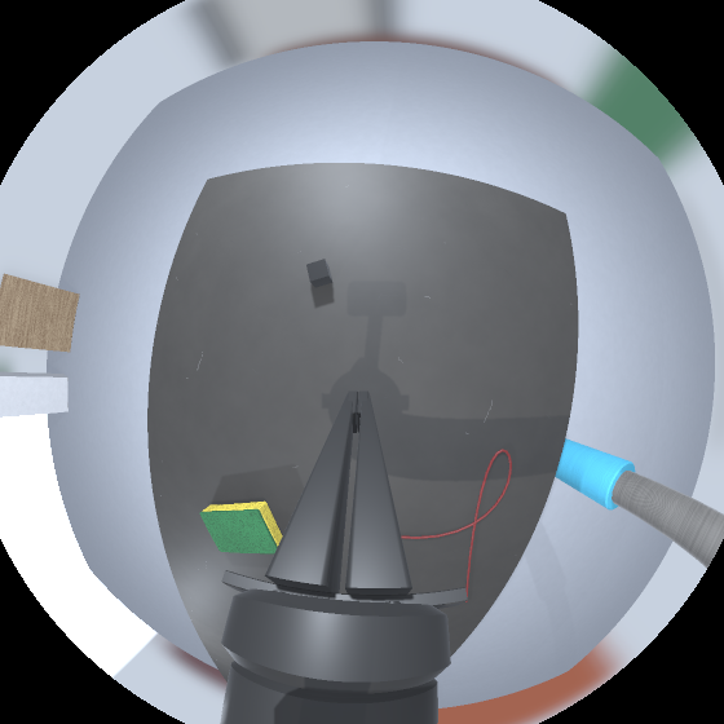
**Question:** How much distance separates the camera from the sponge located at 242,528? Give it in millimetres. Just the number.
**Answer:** 256

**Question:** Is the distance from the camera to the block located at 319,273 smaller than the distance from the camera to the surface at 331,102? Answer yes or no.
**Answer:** Yes.

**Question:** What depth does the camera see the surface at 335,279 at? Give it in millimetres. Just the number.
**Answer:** 289

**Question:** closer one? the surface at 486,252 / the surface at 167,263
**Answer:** surface at 486,252

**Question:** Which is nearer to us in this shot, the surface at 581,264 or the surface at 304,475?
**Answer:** surface at 304,475

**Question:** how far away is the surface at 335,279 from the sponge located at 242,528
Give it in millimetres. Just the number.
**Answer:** 346

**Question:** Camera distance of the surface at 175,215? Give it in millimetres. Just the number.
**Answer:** 1268

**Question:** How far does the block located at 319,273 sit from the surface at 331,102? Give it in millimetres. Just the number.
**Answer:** 2185

